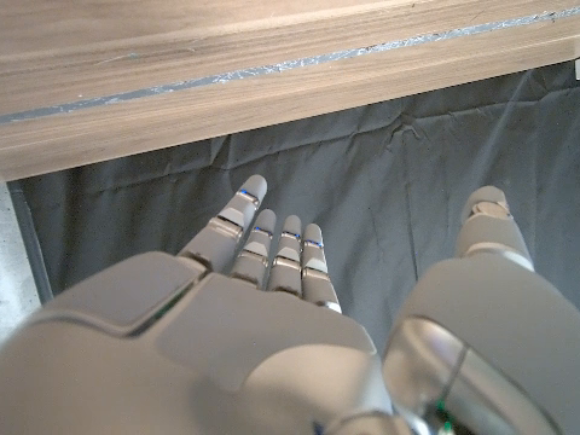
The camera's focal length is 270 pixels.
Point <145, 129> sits 402 mm from the camera.
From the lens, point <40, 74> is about 219 mm away.
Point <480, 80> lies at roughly 613 mm from the camera.
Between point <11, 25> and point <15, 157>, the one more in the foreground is point <11, 25>.
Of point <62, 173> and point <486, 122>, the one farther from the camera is point <486, 122>.
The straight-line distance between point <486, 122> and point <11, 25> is 798 mm.
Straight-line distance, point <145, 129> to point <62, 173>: 253 mm.
